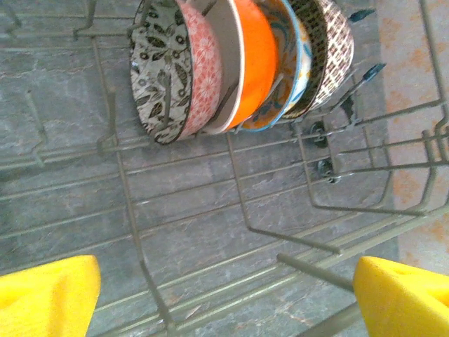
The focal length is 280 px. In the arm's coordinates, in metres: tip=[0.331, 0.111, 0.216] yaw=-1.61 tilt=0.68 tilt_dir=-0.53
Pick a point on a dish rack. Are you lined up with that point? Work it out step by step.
Dish rack: pixel (134, 225)
Spot straight below the gripper: (158, 225)
Error right in the picture ≈ -0.023 m
Error up in the picture ≈ 0.002 m
Picture right, in the arm's axes = (cos(yaw), sin(yaw)) = (cos(-1.61), sin(-1.61)) = (-0.039, -0.999)
Picture up, in the arm's axes = (-sin(yaw), cos(yaw)) = (0.999, -0.039)
Move = error right · picture right + error up · picture up = -0.023 · (-0.039, -0.999) + 0.002 · (0.999, -0.039) = (0.003, 0.023) m
New position = tip + move = (0.331, 0.111) + (0.003, 0.023) = (0.334, 0.134) m
Length of the move = √(0.003² + 0.023²) = 0.023 m
Lined up (within 0.02 m)? 0.023 ≥ 0.02, so no
